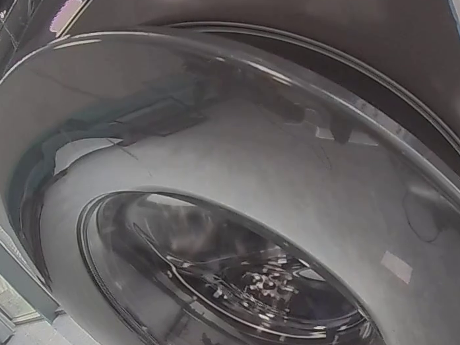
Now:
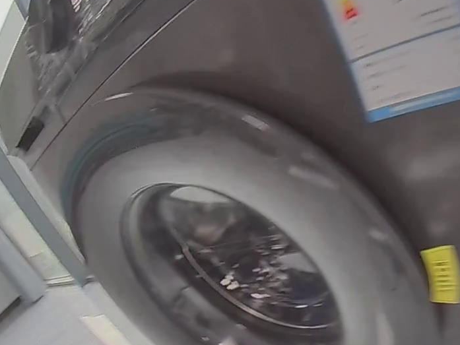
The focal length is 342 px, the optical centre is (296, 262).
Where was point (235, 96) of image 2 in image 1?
[255, 26]
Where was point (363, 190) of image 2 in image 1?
[443, 143]
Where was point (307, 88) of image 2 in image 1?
[369, 2]
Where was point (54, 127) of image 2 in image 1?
out of view
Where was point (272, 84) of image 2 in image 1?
[314, 1]
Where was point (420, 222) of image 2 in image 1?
out of view
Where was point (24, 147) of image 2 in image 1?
out of view
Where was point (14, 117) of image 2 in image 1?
out of view
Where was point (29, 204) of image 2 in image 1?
out of view
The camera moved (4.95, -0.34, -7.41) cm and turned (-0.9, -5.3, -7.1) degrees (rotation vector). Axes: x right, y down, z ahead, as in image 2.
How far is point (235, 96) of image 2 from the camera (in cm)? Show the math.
Match in image 1: (255, 26)
Lens distortion: too large to triangulate
Estimated depth ≈ 21.6 cm
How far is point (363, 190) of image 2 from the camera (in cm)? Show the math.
Match in image 1: (443, 143)
Lens distortion: too large to triangulate
Estimated depth ≈ 22.3 cm
